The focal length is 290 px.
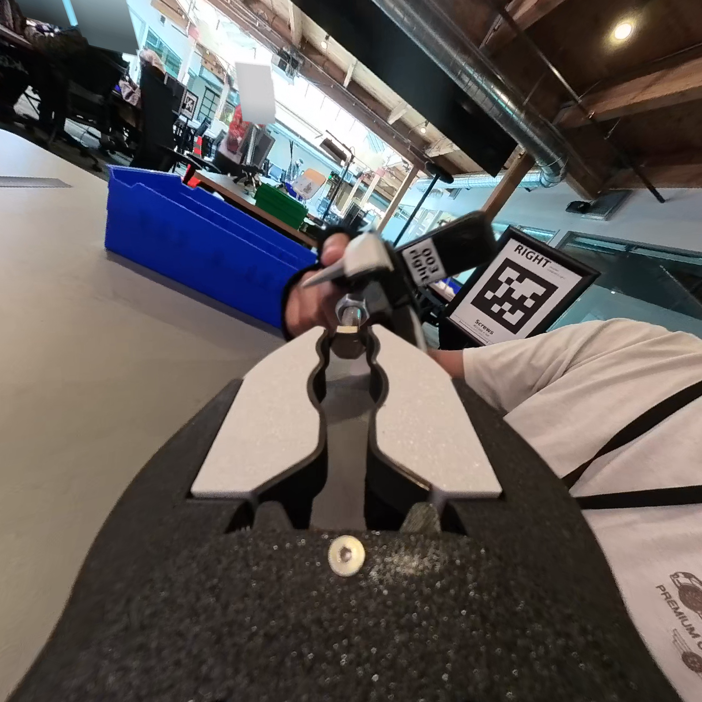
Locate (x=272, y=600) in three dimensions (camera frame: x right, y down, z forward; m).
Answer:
(-0.012, 0.037, 0.044)

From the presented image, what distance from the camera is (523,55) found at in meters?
3.075

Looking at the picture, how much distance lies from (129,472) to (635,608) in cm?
43.3

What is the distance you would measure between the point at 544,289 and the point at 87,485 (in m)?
0.897

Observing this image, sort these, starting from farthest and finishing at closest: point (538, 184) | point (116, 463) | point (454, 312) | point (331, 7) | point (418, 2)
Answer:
1. point (538, 184)
2. point (331, 7)
3. point (418, 2)
4. point (454, 312)
5. point (116, 463)

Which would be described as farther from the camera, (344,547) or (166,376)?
(166,376)

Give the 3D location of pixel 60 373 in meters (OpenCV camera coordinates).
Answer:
(-0.214, 0.017, 0.217)

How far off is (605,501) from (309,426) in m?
0.396

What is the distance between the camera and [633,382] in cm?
35.9

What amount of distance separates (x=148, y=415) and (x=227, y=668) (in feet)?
0.770

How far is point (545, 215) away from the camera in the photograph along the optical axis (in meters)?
4.535

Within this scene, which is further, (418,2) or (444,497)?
(418,2)

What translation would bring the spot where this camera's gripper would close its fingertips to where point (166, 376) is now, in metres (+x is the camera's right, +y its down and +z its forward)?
(-0.167, 0.033, 0.125)

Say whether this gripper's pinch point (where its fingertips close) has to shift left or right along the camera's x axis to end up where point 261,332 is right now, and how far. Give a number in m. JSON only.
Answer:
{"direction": "left", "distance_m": 0.129}

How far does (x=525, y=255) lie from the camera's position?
77.1 centimetres

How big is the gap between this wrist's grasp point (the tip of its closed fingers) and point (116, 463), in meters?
0.175

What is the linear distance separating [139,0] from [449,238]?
7817 millimetres

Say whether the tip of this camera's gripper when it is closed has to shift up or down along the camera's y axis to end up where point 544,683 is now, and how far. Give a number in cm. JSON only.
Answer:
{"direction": "down", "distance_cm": 5.2}

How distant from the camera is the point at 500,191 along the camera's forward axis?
388.1 cm

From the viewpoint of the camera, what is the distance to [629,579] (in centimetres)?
27.8

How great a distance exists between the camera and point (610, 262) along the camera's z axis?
3.788 metres

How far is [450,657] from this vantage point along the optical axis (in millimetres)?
39

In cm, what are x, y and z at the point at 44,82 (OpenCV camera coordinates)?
(-247.1, -216.5, 237.2)

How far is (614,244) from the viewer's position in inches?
149.09

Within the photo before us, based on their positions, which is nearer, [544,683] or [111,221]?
[544,683]

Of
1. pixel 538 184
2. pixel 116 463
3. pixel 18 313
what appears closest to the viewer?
pixel 116 463
